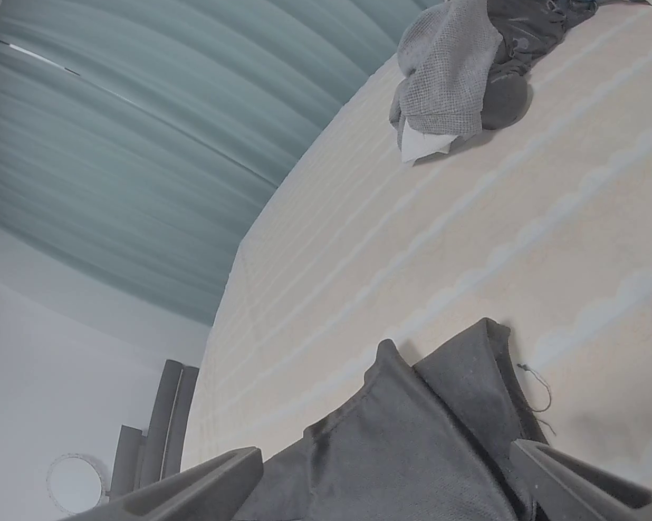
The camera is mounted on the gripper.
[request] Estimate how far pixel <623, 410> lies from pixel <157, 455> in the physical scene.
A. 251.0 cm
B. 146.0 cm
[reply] A. 251.0 cm
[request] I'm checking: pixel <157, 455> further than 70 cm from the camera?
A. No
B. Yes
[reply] B. Yes
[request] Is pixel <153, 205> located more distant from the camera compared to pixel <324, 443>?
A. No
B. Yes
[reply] B. Yes
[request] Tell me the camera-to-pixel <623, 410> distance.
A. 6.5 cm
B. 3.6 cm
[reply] A. 6.5 cm
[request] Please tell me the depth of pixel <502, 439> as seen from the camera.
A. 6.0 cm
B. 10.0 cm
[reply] B. 10.0 cm
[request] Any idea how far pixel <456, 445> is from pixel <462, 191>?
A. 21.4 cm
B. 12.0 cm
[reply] A. 21.4 cm
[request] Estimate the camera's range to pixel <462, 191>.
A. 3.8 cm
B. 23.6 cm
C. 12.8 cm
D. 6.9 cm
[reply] B. 23.6 cm
